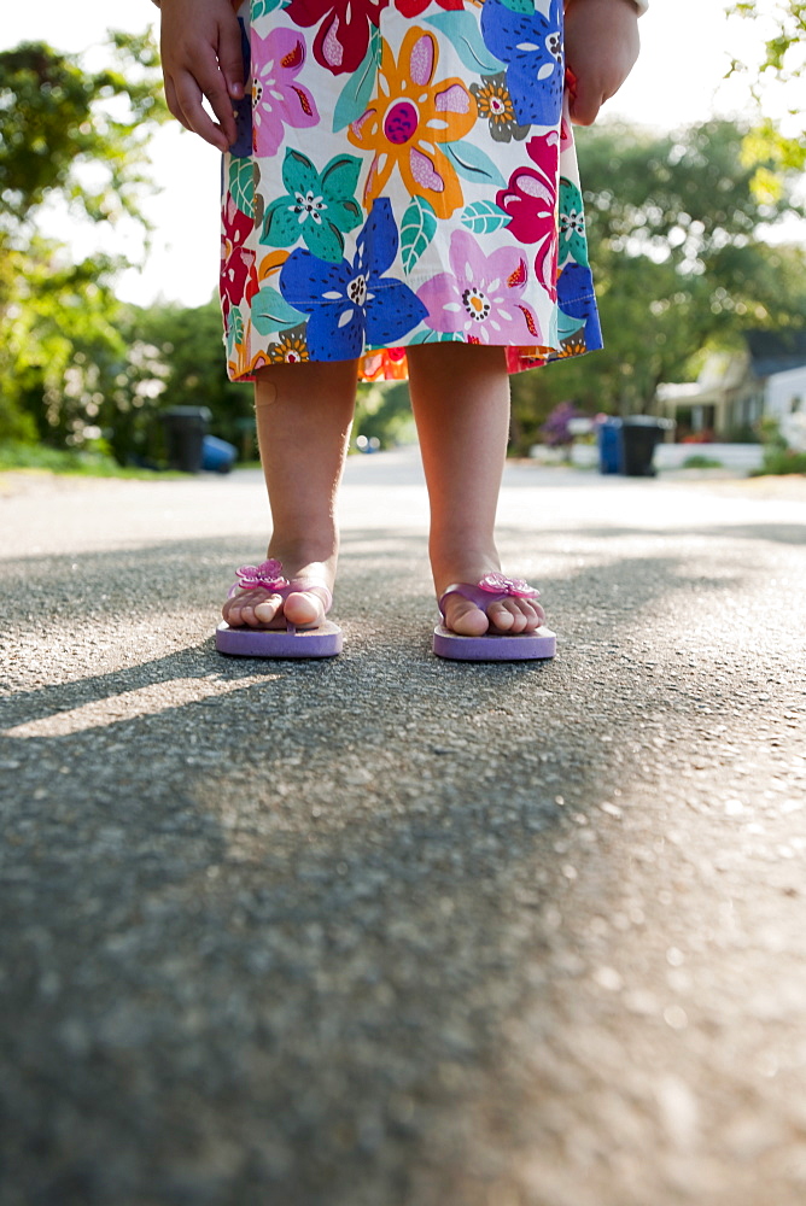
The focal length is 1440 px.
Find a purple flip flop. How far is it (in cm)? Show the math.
Location: (279, 637)
Edges: (229, 597), (342, 643)
Span in pixels = √((342 - 229)² + (643 - 597)²) = 122 px
Real span ≈ 7.5 cm
Distance from the camera = focal length · real span / span in pixels = 1440 · 7.5 / 122 = 88.5 cm
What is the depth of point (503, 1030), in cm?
53.2
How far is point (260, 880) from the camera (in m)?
0.592
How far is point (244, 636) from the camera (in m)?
0.893
